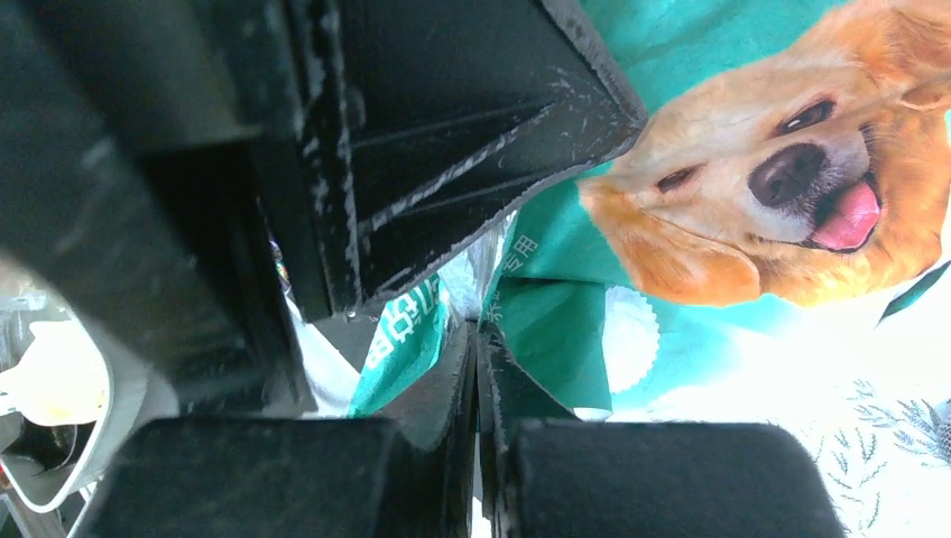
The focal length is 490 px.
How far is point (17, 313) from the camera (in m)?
0.65
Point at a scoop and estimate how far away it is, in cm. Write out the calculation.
Pixel: (54, 386)
Endpoints: (54, 322), (54, 425)
Apparent size = 425 - 322 = 103 px
Real size: about 12.6 cm
Depth = focal length * real size / apparent size = 490 * 12.6 / 103 = 59.9 cm
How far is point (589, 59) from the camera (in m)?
0.09
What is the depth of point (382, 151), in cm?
7.4
